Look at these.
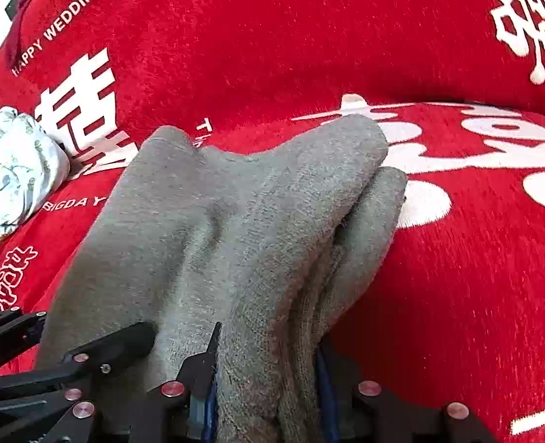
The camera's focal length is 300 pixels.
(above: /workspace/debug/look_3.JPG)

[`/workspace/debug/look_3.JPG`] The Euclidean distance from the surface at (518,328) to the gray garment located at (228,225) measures 7.6 inches.
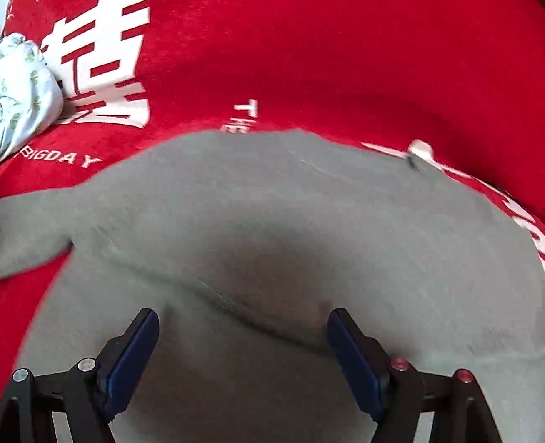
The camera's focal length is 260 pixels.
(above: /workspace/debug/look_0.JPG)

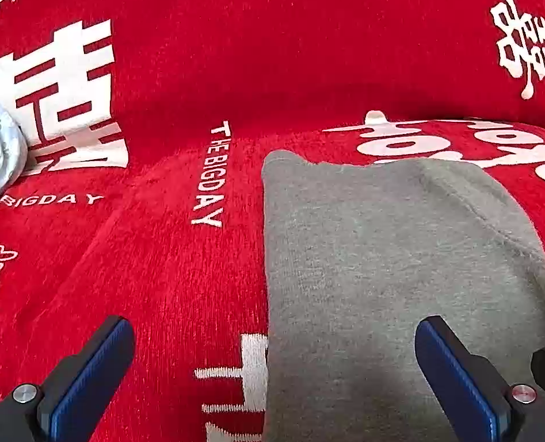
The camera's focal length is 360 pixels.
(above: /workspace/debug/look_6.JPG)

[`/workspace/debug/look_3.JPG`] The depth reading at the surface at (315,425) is 3.1 inches.
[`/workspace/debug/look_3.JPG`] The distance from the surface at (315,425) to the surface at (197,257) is 4.6 inches.
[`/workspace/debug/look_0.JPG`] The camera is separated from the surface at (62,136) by 12.8 inches.
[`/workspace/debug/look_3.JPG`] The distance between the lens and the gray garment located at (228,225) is 7.7 inches.
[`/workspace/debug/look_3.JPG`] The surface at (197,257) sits 6.7 inches from the camera.
